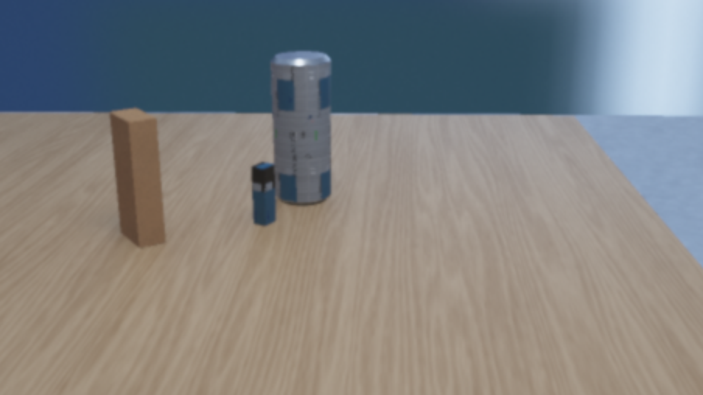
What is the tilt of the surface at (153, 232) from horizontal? 90°
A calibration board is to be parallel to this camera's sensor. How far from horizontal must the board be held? 71°
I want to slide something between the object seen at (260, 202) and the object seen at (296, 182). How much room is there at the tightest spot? 3.8 cm
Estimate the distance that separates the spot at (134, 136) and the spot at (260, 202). 12.6 cm
